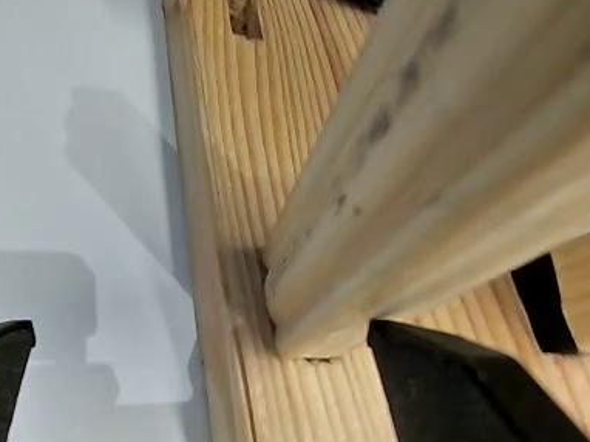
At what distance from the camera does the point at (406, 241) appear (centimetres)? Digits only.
8.6

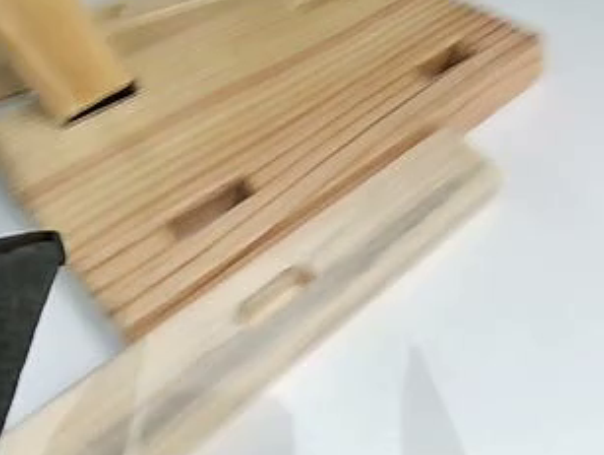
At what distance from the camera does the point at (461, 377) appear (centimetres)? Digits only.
19.4

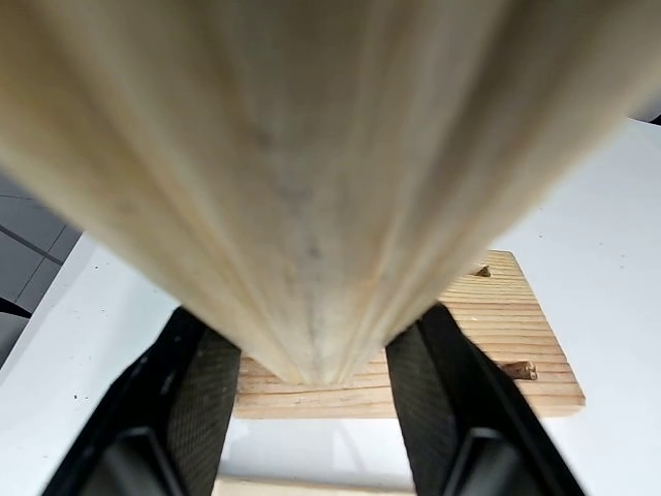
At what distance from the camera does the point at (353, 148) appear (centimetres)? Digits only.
4.0

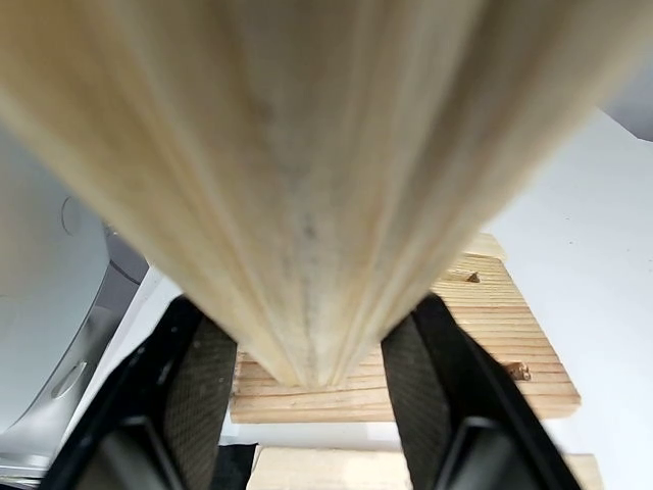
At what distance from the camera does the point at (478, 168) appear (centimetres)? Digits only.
5.7

